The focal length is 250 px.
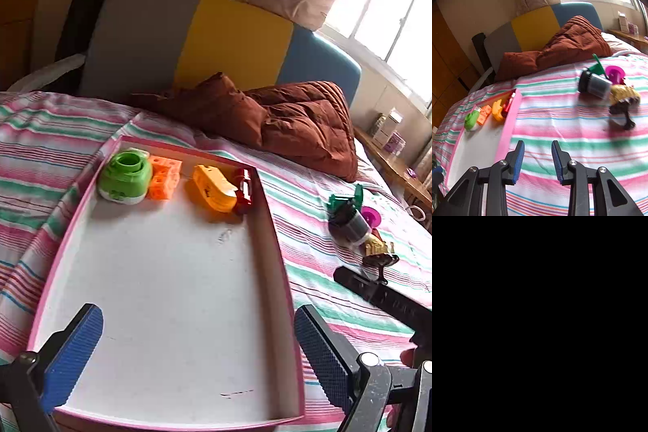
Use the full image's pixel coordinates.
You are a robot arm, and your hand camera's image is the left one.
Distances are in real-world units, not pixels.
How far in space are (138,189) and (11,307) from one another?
15.9 centimetres

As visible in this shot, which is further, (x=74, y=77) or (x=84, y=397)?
(x=74, y=77)

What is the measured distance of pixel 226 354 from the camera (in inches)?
6.84

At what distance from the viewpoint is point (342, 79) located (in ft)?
2.82

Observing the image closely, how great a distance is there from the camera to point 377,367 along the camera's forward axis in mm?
58

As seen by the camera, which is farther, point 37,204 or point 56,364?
point 37,204

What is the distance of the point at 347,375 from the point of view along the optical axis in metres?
0.06

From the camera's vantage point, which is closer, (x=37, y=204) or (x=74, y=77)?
(x=37, y=204)

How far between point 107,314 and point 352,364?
0.547 feet

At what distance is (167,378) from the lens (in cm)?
14.6

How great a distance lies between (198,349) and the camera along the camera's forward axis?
0.17 metres

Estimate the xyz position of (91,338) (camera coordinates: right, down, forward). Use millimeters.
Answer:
(-52, 51, 85)

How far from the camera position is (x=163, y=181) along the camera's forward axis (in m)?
0.26

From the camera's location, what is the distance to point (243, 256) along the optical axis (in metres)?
0.25

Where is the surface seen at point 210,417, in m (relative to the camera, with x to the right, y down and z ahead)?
(-0.001, 0.142, 0.134)

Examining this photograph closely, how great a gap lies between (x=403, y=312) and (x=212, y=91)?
401 millimetres

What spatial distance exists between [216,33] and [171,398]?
1.02 meters

